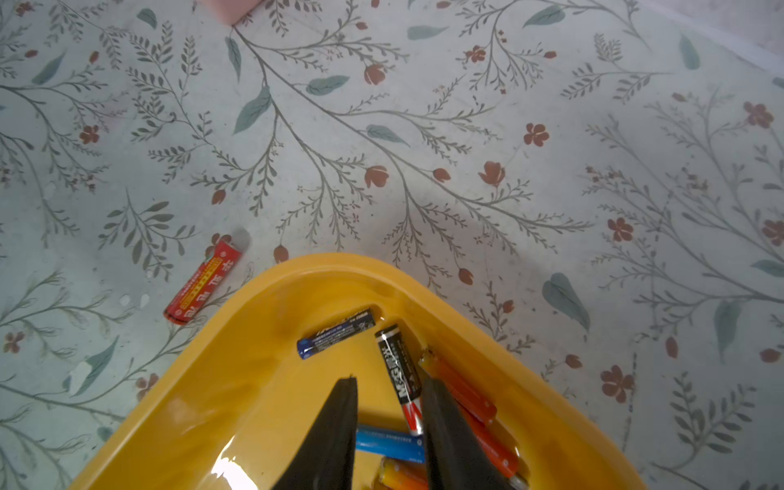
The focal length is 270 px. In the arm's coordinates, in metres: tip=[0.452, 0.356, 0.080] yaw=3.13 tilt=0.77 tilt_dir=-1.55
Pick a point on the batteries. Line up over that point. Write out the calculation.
Batteries: at (463, 391)
Spot straight below the gripper: (392, 376)
Offset right in the picture ≈ 0.036 m
Offset up in the picture ≈ -0.007 m
Picture right, in the arm's axes = (cos(yaw), sin(yaw)) = (cos(3.13), sin(3.13)) = (-1.000, 0.012)
Picture up, in the arm's axes = (-sin(yaw), cos(yaw)) = (-0.012, -1.000)
Move = offset right × picture right + offset up × picture up = 0.036 × (-1.000, 0.012) + (-0.007) × (-0.012, -1.000) = (-0.036, 0.007) m
Target = tip + move = (0.452, 0.356) + (-0.036, 0.007) = (0.416, 0.363) m
Length of the move = √((-0.036)² + 0.007²) = 0.037 m
Already lined up (within 0.02 m)? 0.037 ≥ 0.02, so no
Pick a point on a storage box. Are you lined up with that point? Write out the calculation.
Storage box: at (237, 381)
Spot straight below the gripper: (392, 376)
Offset right in the picture ≈ -0.073 m
Offset up in the picture ≈ -0.002 m
Picture right, in the arm's axes = (cos(yaw), sin(yaw)) = (cos(3.13), sin(3.13)) = (-1.000, 0.012)
Picture up, in the arm's axes = (-sin(yaw), cos(yaw)) = (-0.012, -1.000)
Move = offset right × picture right + offset up × picture up = -0.073 × (-1.000, 0.012) + (-0.002) × (-0.012, -1.000) = (0.073, 0.001) m
Target = tip + move = (0.452, 0.356) + (0.073, 0.001) = (0.525, 0.357) m
Length of the move = √(0.073² + 0.001²) = 0.073 m
Lined up (within 0.02 m)? 0.073 ≥ 0.02, so no
